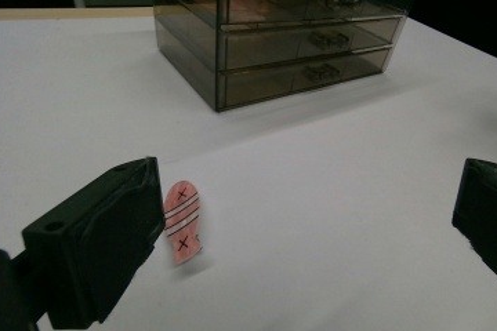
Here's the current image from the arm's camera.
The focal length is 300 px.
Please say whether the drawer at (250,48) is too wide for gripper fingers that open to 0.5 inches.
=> Yes
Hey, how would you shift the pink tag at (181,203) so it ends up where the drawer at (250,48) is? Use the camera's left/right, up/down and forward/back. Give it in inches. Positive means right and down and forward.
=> (+1.2, -4.4, +2.4)
